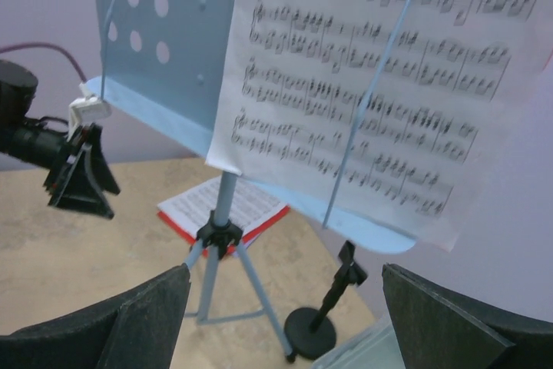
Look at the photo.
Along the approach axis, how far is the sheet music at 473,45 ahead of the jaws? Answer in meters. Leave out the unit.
0.103
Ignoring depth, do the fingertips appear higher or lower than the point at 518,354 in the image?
higher
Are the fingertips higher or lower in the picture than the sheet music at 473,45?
lower
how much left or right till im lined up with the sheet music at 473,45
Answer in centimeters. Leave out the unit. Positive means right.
10.5
